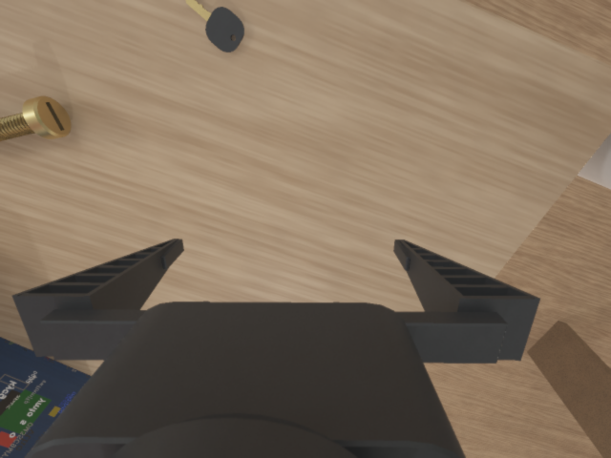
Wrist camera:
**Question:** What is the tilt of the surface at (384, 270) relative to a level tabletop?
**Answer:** approx. 0°

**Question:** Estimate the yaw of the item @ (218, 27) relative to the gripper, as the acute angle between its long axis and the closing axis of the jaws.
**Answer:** approx. 39°

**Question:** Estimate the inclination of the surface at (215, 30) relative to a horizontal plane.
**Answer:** approx. 0°

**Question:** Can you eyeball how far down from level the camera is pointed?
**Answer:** approx. 62°

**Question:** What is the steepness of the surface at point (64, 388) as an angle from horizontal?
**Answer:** approx. 90°

